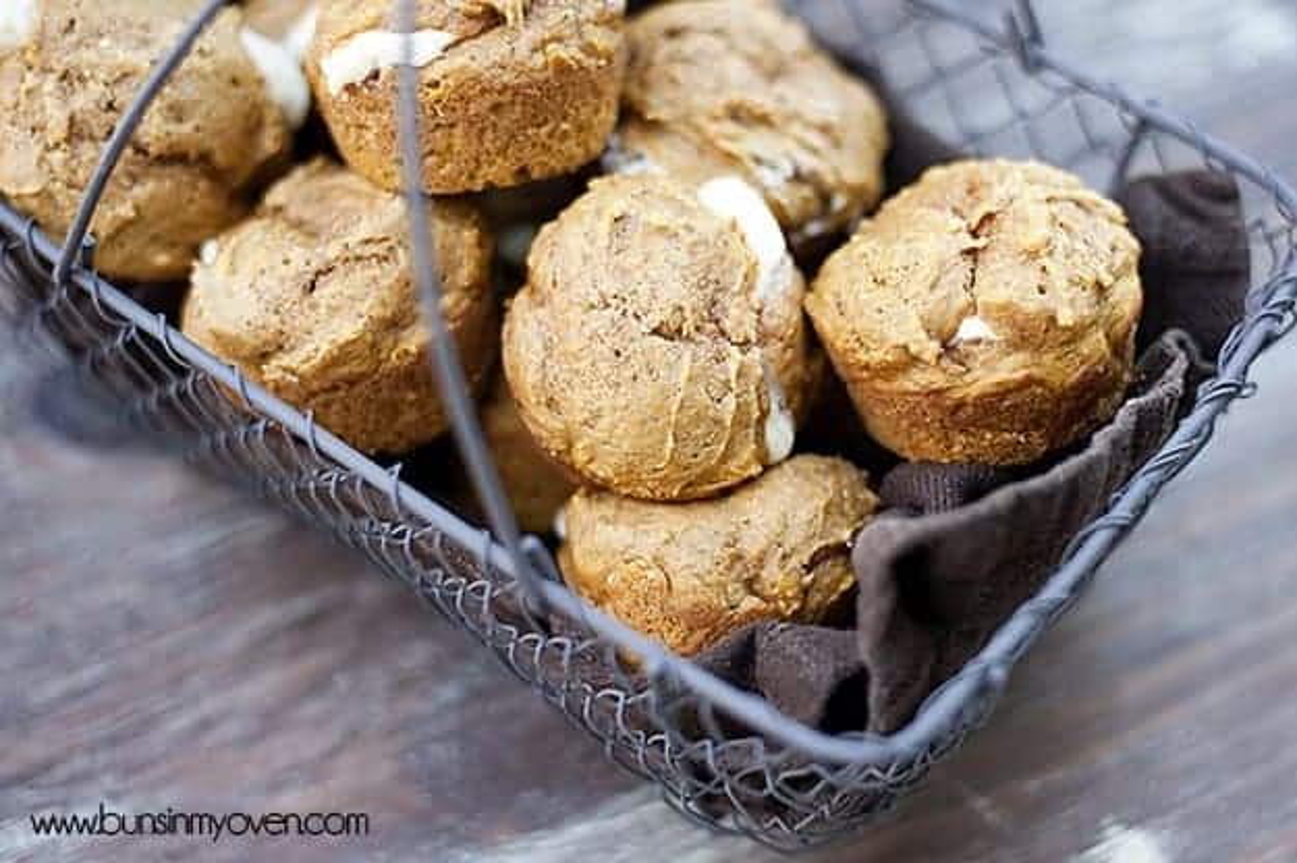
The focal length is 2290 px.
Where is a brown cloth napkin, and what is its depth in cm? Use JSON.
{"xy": [1003, 511], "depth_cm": 41.2}
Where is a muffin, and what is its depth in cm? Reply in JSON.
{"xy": [984, 312], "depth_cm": 45.4}
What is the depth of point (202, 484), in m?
0.544
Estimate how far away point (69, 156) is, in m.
0.481
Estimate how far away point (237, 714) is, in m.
0.505
